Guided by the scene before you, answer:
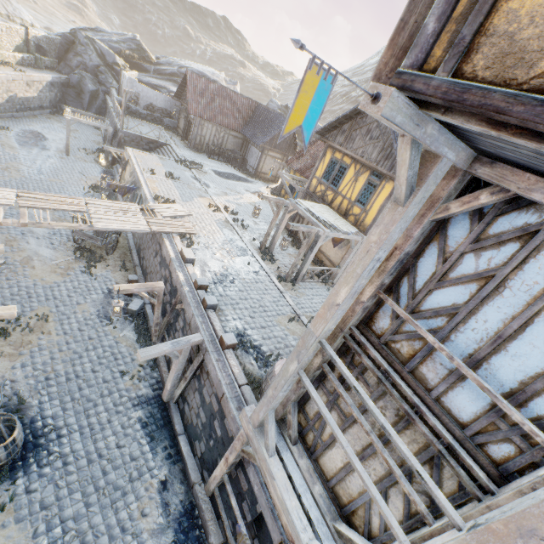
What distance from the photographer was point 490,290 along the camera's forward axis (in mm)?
3275

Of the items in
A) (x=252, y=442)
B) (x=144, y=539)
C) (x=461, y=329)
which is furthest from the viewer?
(x=144, y=539)

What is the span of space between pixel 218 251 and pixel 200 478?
28.2 ft

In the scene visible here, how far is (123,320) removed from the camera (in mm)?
11703

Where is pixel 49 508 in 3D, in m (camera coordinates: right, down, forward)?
(-5.31, 5.65, 6.49)

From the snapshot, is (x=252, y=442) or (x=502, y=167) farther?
(x=252, y=442)

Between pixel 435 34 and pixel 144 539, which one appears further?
pixel 144 539

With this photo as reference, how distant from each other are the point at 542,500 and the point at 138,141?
94.5 feet

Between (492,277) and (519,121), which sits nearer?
(519,121)

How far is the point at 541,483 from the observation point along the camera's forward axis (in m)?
2.66

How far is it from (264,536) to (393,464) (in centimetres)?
416

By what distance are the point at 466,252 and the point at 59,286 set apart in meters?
14.4

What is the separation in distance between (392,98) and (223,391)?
7.15 meters

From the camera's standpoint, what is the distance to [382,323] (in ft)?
14.5

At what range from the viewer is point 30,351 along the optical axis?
9.24 meters

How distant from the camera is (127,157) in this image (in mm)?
18859

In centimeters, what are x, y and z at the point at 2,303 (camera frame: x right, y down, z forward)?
(-1014, 117, 1022)

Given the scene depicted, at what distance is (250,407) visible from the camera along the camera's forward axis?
5.96 metres

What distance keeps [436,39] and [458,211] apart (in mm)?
1921

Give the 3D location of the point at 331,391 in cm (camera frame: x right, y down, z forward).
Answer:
(115, 230, 523)

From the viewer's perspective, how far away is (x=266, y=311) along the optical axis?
34.9ft

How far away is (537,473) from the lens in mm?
2764

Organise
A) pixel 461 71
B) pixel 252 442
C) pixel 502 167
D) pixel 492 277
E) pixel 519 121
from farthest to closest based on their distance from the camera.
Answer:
pixel 252 442 > pixel 492 277 > pixel 502 167 > pixel 461 71 > pixel 519 121
